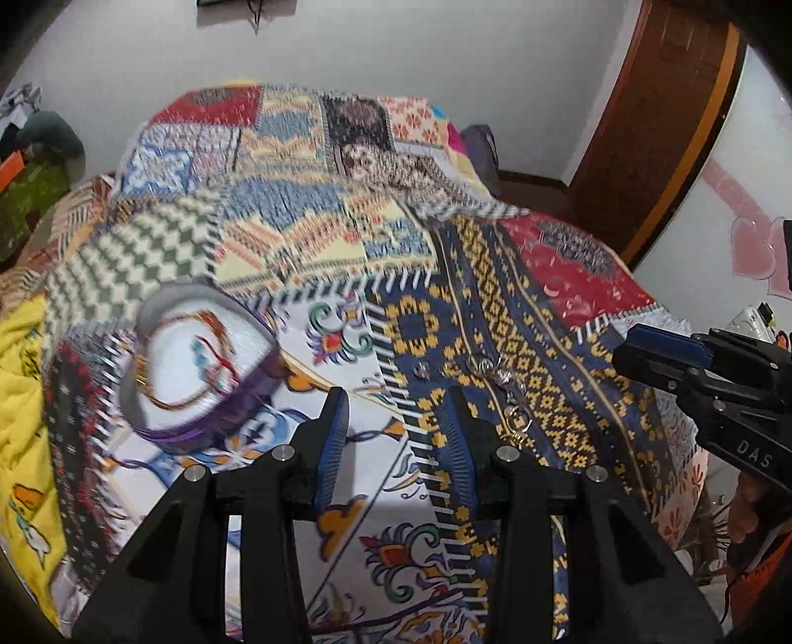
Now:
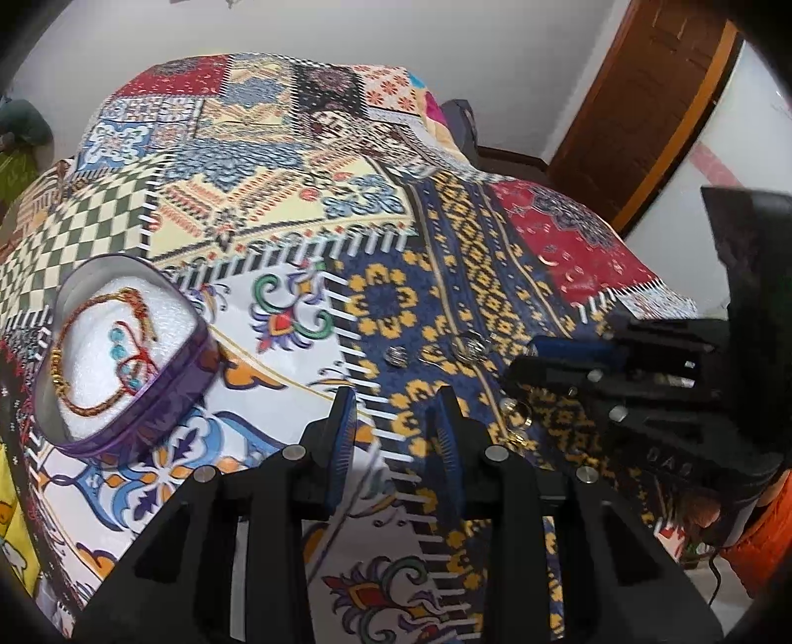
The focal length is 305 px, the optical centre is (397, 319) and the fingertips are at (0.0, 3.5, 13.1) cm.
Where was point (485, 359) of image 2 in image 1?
[493, 374]
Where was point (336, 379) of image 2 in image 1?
[375, 386]
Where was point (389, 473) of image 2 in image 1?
[415, 458]
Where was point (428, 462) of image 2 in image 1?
[444, 451]
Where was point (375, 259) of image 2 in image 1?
[406, 292]
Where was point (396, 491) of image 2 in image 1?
[419, 472]
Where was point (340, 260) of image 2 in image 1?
[379, 294]
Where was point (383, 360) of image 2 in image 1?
[412, 373]
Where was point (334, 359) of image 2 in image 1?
[374, 371]
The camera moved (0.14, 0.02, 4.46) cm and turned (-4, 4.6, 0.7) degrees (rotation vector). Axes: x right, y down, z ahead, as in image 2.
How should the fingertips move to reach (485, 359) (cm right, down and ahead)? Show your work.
In image 1: (493, 374)
Lens distortion: too large to triangulate
Depth ≈ 17.6 cm
Right of the camera ≈ 5.2 cm
Down from the camera ≈ 2.4 cm
From the fingertips = (right, down, depth) - fingertips = (5.2, 2.4, 17.6) - (0.0, 3.5, 13.1) = (5.2, -1.1, 4.5) cm
Between the fingers? no
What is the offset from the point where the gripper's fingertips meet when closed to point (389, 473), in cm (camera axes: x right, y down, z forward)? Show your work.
In image 1: (415, 458)
Lens distortion: small
Without the rotation = (415, 458) rotated by (4, -4.6, -0.7) degrees = (392, 433)
Disparity in y = 433 - 473 = -40 px
Pixels from centre = 433 - 319 = 114 px
Depth = (focal length × move down - pixels from centre × move ahead) / disparity = (305 × 0.02 - 114 × 4.46) / (-40) = (6.1 - 508.44) / (-40) = -502.34 / (-40) = 12.6 cm
Right of the camera ≈ -0.3 cm
Down from the camera ≈ 7.0 cm
From the fingertips = (right, down, depth) - fingertips = (-0.3, 7.0, 12.6) - (0.0, 3.5, 13.1) = (-0.3, 3.5, -0.5) cm
Between the fingers? no
